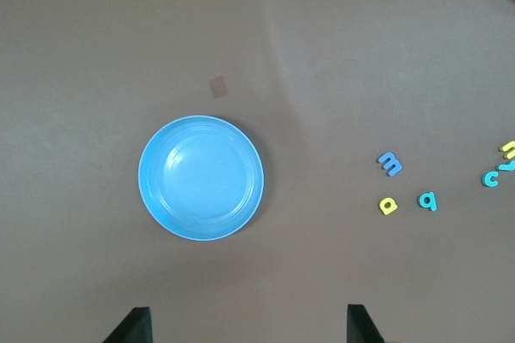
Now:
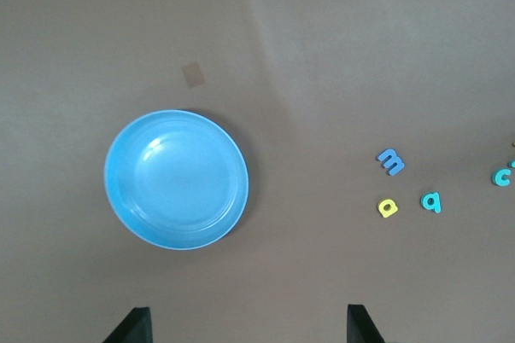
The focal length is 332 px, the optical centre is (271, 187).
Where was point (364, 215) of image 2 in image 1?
[366, 212]
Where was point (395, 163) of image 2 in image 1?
[394, 165]
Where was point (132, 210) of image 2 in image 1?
[161, 205]
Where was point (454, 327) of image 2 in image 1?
[454, 322]
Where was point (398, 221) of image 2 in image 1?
[398, 218]
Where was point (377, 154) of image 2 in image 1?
[377, 156]
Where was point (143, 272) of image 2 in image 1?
[165, 263]
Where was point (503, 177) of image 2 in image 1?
[492, 179]
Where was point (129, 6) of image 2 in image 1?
[167, 30]
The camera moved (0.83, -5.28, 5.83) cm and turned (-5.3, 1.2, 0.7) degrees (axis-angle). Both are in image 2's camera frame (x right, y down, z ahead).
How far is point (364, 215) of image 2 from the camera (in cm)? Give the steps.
Match in image 1: (366, 212)
Lens distortion: small
With the camera's turn undone = (366, 212) rotated by (5.3, -1.2, -0.7) degrees = (358, 180)
Disparity in y = 180 − 215 = -35 px
Pixels from centre = 180 − 187 = -7 px
Depth = (focal length × move down − pixels from centre × move ahead) ÷ disparity = (332 × (-5.28) − (-7) × 5.83) ÷ (-35) = (-1752.96 − (-40.81)) ÷ (-35) = -1712.15 ÷ (-35) = 48.9 cm
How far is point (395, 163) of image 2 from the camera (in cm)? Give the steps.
Match in image 1: (394, 165)
Lens distortion: small
With the camera's turn undone = (394, 165) rotated by (5.3, -1.2, -0.7) degrees = (387, 133)
Disparity in y = 133 − 163 = -30 px
Pixels from centre = 133 − 187 = -54 px
Depth = (focal length × move down − pixels from centre × move ahead) ÷ disparity = (332 × (-5.28) − (-54) × 5.83) ÷ (-30) = (-1752.96 − (-314.82)) ÷ (-30) = -1438.14 ÷ (-30) = 47.9 cm
